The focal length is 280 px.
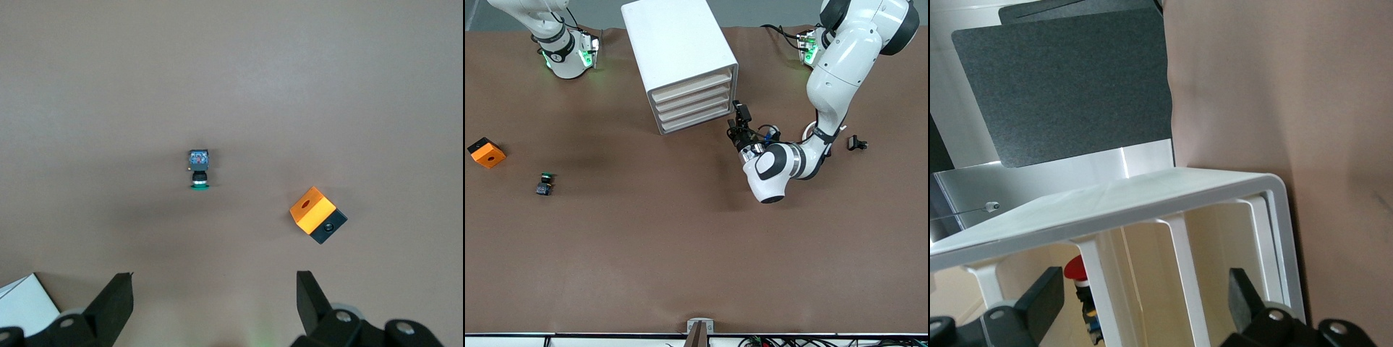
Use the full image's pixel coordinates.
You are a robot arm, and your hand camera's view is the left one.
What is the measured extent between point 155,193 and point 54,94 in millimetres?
274

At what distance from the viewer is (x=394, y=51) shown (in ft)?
1.68

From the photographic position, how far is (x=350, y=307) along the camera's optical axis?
2.105ft

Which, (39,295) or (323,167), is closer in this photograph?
(323,167)

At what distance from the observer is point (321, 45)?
1.683 feet

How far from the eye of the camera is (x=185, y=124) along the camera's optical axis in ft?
1.80

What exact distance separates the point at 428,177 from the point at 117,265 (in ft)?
2.26

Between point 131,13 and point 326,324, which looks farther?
point 131,13

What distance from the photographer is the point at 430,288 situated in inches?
24.71

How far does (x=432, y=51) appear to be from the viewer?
512 mm

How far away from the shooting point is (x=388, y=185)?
0.57m

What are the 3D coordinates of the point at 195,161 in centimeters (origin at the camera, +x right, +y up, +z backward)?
(-7.3, 2.5, -53.7)

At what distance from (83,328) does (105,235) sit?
1.829ft

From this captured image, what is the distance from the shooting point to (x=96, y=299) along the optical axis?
0.396 ft

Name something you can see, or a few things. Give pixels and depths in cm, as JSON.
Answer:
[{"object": "button", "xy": [198, 168], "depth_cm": 54.2}]

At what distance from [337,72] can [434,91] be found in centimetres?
19.0

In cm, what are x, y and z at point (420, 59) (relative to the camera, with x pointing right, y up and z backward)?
(34.9, 21.4, -51.6)

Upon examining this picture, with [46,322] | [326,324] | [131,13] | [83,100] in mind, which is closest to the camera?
[326,324]
